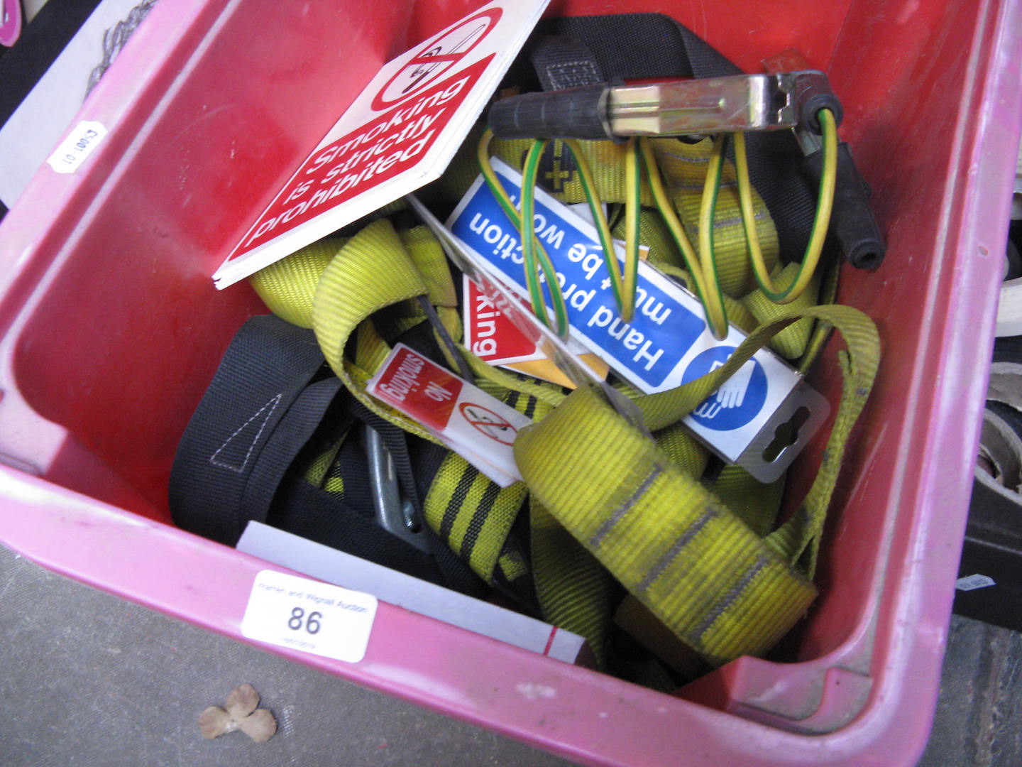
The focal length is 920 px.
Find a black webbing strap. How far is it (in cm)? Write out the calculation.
Location: (268, 447)
Endpoints: (209, 385), (480, 594)
Apparent size = √((480 − 209)² + (594 − 385)²) = 342 px
Actual size ≈ 20.3 cm
Depth = focal length × actual size / apparent size = 920 × 20.3 / 342 = 54.6 cm
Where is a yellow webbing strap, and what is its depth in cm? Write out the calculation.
Location: (684, 515)
Endpoints: (543, 506), (828, 502)
Apparent size = √((828 − 543)² + (506 − 502)²) = 285 px
Actual size ≈ 13.9 cm
Depth = focal length × actual size / apparent size = 920 × 13.9 / 285 = 44.9 cm
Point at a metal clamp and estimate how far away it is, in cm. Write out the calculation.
Location: (668, 106)
Endpoints: (490, 118), (833, 97)
Apparent size = √((833 − 490)² + (118 − 97)²) = 344 px
Actual size ≈ 17.8 cm
Depth = focal length × actual size / apparent size = 920 × 17.8 / 344 = 47.6 cm
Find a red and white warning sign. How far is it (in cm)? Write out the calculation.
Location: (452, 411)
Endpoints: (385, 362), (519, 474)
Apparent size = √((519 − 385)² + (474 − 362)²) = 175 px
Actual size ≈ 10.4 cm
Depth = focal length × actual size / apparent size = 920 × 10.4 / 175 = 54.7 cm
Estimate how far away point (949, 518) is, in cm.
39.3
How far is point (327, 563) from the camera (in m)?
0.470
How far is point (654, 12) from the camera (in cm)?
66.7
